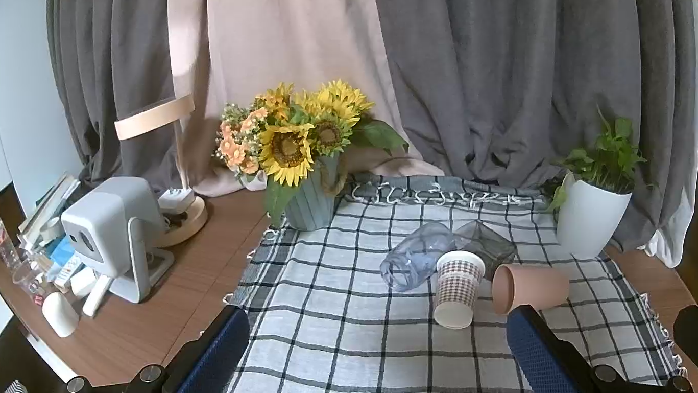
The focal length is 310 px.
A tight bounding box around the checked paper cup seen at x=458, y=291 must grow to also include the sunflower vase. Which side edge has to be pushed outward, the left or right one? Answer in JSON.
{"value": "left"}
If you covered the right half of this photo with your hand, would most of the checked paper cup seen at x=458, y=291 still be visible? Answer in JSON.
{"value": "no"}
Which of the lamp or the pink cup seen at x=532, y=286 would a wiper moving upward from the image's bottom border reach sooner? Answer in JSON.
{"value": "the pink cup"}
If a reach ended at the sunflower vase instead of the lamp, which way must the arm go to fix it, left or right? Answer in JSON.
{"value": "left"}
Which of the pink cup seen at x=532, y=286 or the sunflower vase survives longer if the picture is cropped upward from its bottom? Answer in JSON.
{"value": "the sunflower vase"}
